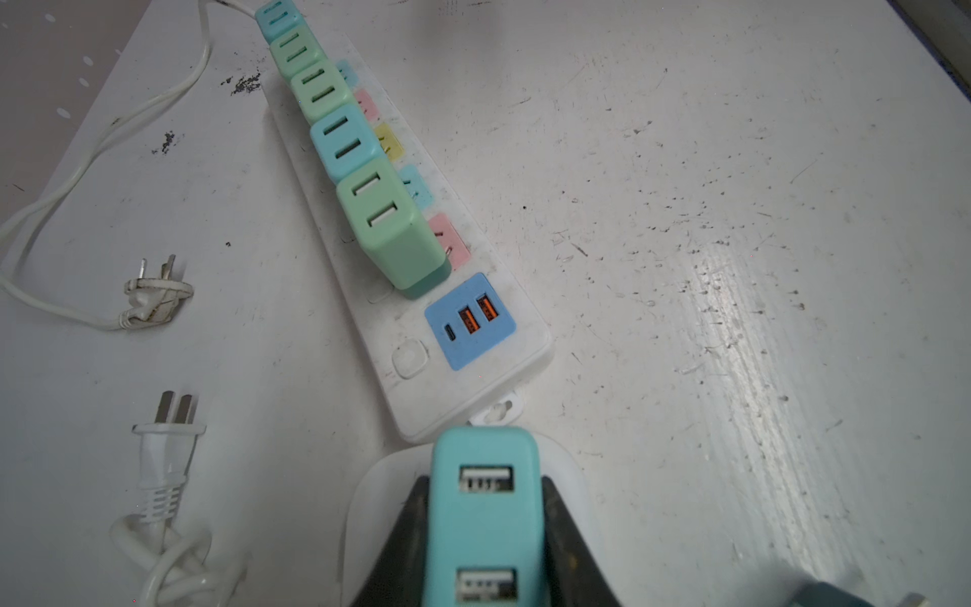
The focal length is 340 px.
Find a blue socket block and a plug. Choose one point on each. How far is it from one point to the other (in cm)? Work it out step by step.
Blue socket block: pixel (470, 319), depth ≈ 16.0 cm
Plug: pixel (157, 296), depth ≈ 22.0 cm
Offset in the image plane ≈ 20.5 cm
Depth offset = 22.0 - 16.0 = 6.0 cm
Distance = sqrt(offset in the image plane^2 + depth offset^2) = sqrt(20.5^2 + 6.0^2) = 21.4 cm
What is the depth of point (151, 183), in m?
0.30
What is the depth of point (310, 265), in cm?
22.9
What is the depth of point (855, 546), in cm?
12.5
